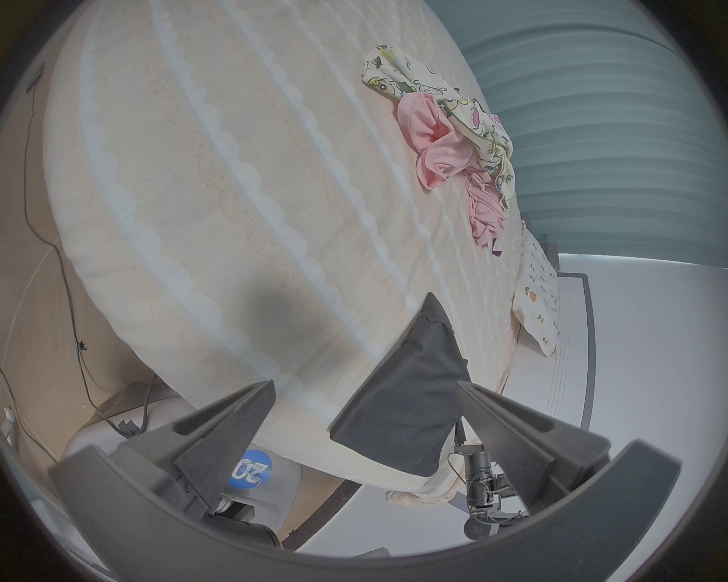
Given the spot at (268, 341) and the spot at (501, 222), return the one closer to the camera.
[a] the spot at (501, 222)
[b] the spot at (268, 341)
[b] the spot at (268, 341)

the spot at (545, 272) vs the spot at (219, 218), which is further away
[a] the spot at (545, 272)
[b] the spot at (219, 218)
[a] the spot at (545, 272)

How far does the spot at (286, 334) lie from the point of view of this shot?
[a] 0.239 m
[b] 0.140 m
[b] 0.140 m

